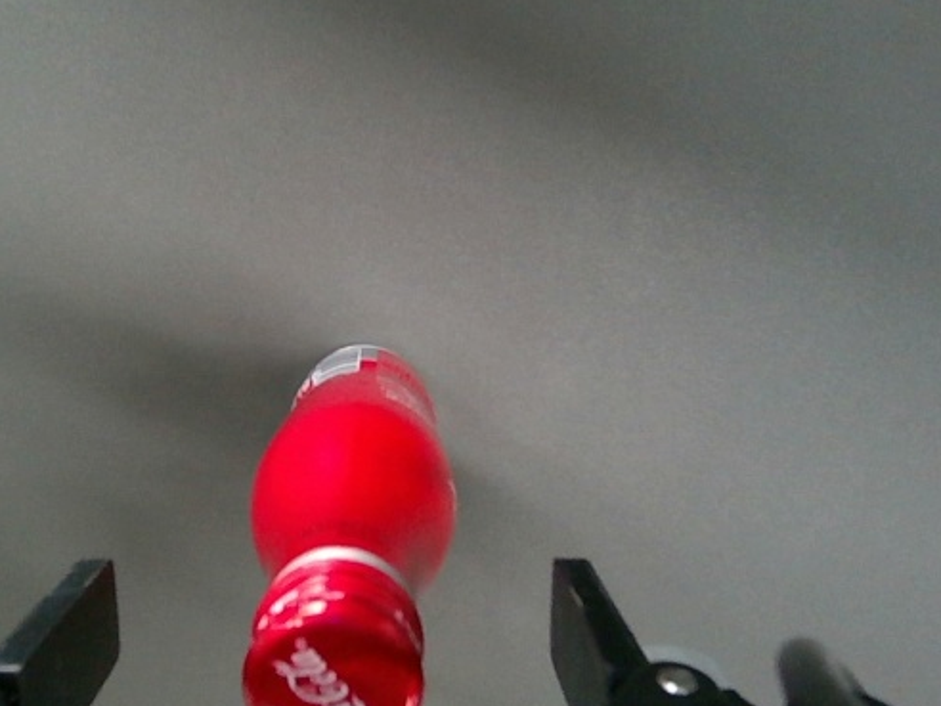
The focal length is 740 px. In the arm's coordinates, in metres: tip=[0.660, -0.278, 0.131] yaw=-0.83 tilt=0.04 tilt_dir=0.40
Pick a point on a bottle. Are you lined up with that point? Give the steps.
Bottle: at (352, 490)
Spot straight below the gripper: (325, 571)
Error right in the image ≈ 0.007 m
Error up in the image ≈ 0.021 m
Image right, in the arm's axes = (cos(yaw), sin(yaw)) = (cos(-0.83), sin(-0.83)) = (0.675, -0.738)
Image up, in the arm's axes = (-sin(yaw), cos(yaw)) = (0.738, 0.675)
Move = error right × image right + error up × image up = 0.007 × (0.675, -0.738) + 0.021 × (0.738, 0.675) = (0.020, 0.009) m
Target = tip + move = (0.660, -0.278) + (0.020, 0.009) = (0.680, -0.269) m
Distance to move = √(0.020² + 0.009²) = 0.022 m
Lined up (within 0.02 m)? 0.022 ≥ 0.02, so no
